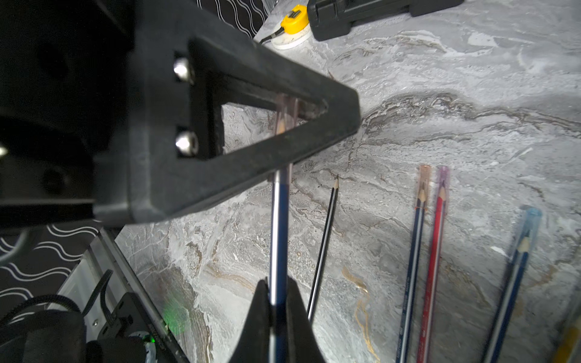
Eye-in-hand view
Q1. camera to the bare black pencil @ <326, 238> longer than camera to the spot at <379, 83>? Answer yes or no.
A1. No.

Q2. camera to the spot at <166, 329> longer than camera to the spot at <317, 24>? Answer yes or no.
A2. No.

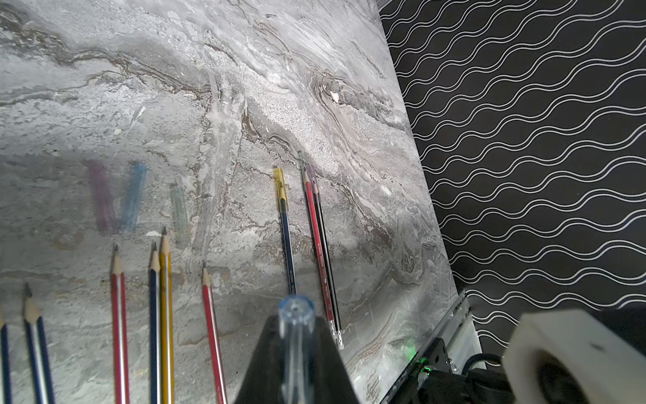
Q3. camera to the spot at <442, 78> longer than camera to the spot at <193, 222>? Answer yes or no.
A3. Yes.

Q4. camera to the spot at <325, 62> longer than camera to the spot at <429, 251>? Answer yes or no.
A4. No.

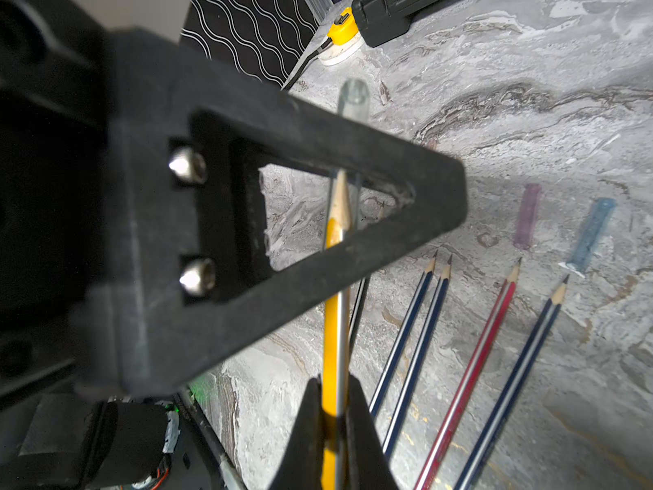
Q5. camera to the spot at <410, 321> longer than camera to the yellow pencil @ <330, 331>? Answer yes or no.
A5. Yes.

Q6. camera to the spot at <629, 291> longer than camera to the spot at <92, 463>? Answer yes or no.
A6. No.

